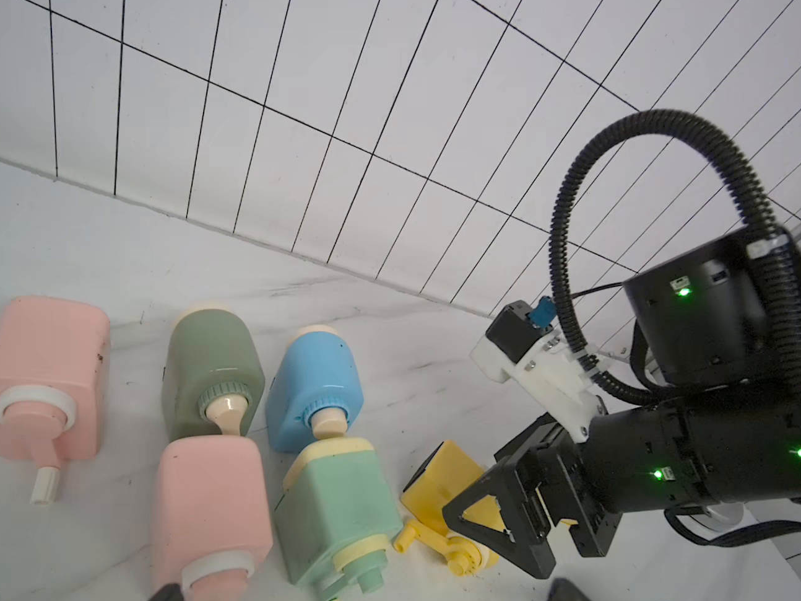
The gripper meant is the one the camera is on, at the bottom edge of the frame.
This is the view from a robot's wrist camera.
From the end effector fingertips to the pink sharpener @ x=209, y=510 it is 13.7 cm.
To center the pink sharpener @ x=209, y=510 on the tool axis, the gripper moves 7.0 cm to the left and 7.0 cm down.
